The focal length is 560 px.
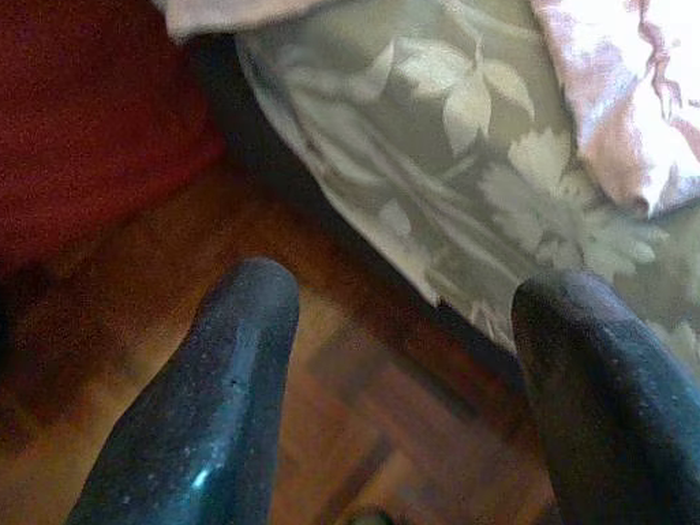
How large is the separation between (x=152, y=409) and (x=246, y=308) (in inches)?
0.86

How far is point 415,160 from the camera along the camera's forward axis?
1.209 feet

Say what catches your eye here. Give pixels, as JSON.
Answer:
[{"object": "wooden floor", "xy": [201, 291]}]

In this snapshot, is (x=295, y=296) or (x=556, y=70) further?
(x=556, y=70)

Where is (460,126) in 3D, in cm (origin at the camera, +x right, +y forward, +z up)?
(6.4, 31.9, 7.9)

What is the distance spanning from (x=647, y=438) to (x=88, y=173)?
638 mm

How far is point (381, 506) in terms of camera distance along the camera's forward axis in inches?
24.64

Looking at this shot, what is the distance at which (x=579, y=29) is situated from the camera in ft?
0.922

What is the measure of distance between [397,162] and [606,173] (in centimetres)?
14.8

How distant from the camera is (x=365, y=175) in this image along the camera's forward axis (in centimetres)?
43.3

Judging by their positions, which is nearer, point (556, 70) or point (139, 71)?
point (556, 70)

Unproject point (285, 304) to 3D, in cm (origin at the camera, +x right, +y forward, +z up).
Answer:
(-1.0, 9.1, -0.7)

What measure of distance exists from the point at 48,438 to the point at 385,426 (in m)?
0.389

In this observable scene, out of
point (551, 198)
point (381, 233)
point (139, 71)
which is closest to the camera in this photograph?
point (551, 198)

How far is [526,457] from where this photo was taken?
2.087ft

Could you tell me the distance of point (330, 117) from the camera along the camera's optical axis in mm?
397

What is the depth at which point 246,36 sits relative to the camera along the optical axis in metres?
0.413

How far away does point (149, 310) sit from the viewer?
68.1 centimetres
